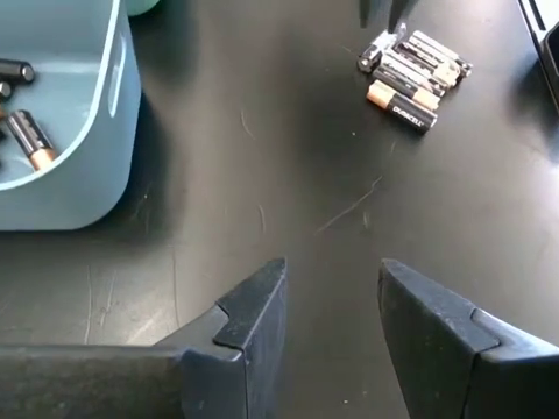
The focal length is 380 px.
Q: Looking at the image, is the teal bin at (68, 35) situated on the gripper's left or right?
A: left
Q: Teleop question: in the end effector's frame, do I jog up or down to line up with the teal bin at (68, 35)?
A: up
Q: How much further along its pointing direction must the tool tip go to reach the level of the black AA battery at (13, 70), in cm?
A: 15 centimeters
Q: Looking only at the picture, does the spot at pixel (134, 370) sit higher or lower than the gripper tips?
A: lower
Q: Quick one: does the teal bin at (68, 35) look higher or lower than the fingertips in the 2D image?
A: higher
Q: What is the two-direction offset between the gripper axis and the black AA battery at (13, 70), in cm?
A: 19 centimeters to the left, 6 centimeters up
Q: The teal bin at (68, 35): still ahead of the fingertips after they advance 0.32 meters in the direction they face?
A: no
